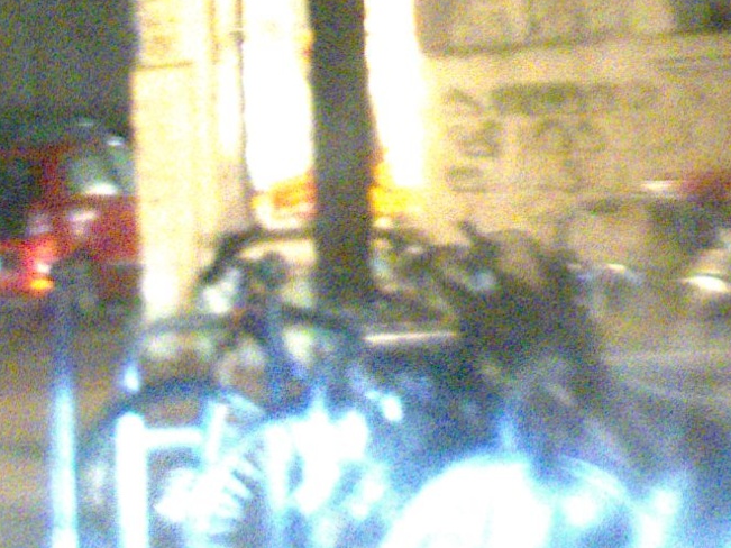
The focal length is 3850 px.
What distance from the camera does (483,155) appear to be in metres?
19.3

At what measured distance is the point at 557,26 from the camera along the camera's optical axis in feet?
61.8

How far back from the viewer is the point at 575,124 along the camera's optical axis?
61.2 feet

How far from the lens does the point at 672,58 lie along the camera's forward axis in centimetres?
1786

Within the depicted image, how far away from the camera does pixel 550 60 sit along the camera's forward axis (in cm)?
1884

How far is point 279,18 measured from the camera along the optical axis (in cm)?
2107

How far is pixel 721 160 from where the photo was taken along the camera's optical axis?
17.6 meters

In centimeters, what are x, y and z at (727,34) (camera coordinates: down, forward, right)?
(-111, 1785, 168)

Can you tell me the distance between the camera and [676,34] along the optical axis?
17937 millimetres

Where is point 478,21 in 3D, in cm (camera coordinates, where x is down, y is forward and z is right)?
(-125, 1919, 56)

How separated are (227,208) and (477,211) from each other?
2.16m

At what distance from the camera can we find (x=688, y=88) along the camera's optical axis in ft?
58.5

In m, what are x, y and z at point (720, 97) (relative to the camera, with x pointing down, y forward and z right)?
(-0.81, 17.70, 1.64)
